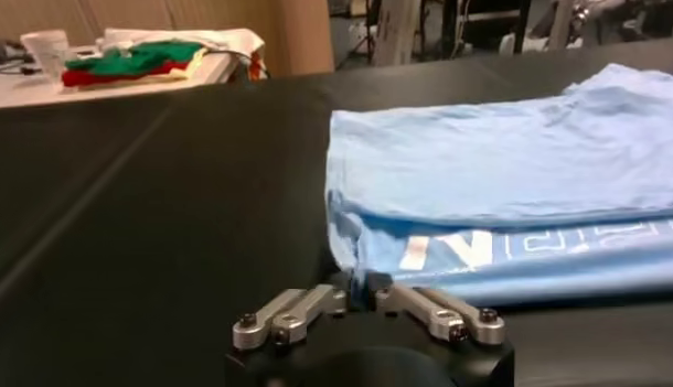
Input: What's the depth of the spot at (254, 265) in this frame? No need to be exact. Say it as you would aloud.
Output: two hundred seventy-eight millimetres
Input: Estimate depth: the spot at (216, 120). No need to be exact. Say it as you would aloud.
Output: five hundred sixteen millimetres
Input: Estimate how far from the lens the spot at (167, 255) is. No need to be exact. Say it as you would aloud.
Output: two hundred ninety-six millimetres
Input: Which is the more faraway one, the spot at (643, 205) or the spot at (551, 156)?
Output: the spot at (551, 156)
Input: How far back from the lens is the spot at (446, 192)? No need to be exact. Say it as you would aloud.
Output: three hundred three millimetres
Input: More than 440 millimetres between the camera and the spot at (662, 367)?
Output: no
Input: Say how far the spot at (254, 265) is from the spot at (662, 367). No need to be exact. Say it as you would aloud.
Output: two hundred fifty-three millimetres
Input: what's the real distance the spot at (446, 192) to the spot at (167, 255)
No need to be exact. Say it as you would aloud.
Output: two hundred thirty-six millimetres
